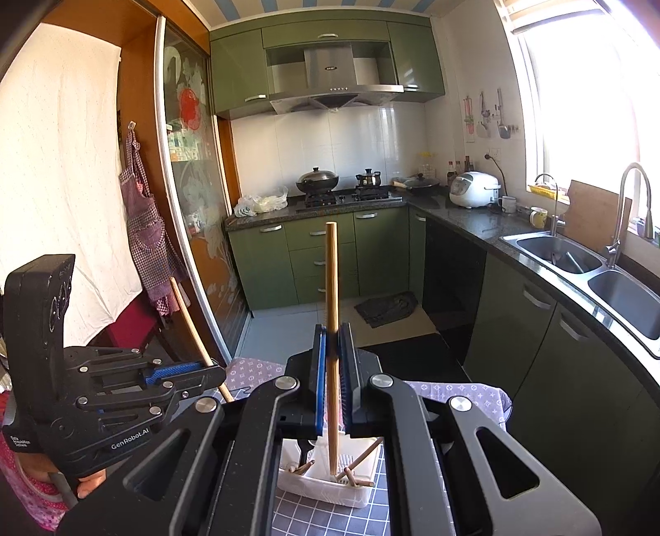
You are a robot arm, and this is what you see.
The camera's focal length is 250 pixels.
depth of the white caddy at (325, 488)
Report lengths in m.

approximately 0.189 meters

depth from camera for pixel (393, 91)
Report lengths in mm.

approximately 1394 millimeters

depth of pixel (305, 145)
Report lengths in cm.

approximately 195.1 centimeters

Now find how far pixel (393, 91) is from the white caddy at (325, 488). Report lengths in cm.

approximately 195.9 centimeters

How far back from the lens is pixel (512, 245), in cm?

approximately 78.2 centimeters

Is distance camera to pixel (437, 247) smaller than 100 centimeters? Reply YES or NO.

NO

